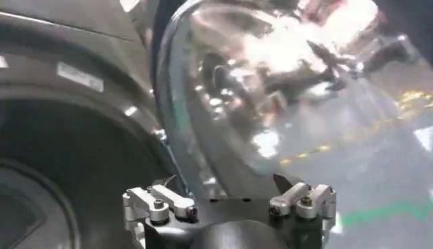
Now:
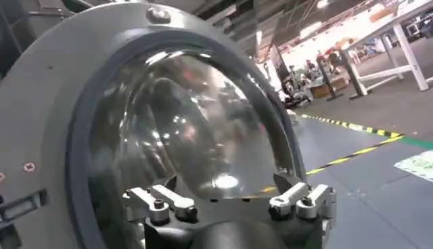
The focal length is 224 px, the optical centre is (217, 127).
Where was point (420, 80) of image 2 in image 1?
out of view
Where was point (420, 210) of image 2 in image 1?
out of view
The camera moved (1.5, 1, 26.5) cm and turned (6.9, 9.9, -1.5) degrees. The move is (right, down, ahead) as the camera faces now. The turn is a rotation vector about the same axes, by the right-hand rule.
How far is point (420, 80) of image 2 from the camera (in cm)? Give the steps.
Same point in image 1: out of view, so can't triangulate
Depth by eye: about 233.4 cm
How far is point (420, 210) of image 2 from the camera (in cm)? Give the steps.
Same point in image 1: out of view, so can't triangulate
Depth by eye: about 81.7 cm
